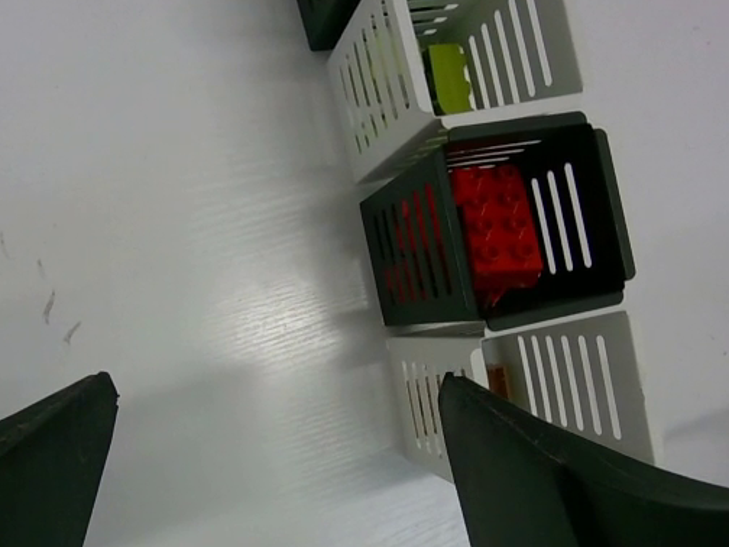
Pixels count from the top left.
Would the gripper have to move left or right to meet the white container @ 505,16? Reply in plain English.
To center on the white container @ 505,16, the arm must translate right.

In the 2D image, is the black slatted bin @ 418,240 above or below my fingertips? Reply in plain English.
In the 2D image, the black slatted bin @ 418,240 is above the fingertips.

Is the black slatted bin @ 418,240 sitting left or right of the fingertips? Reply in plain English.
To grasp the black slatted bin @ 418,240, the jaws have to slide right.

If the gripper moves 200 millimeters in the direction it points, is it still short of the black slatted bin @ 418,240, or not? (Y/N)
N

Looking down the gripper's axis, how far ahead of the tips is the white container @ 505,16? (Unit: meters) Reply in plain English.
Ignoring sideways offset, the white container @ 505,16 is ahead of the fingertips along the gripper's axis by 0.217 meters.

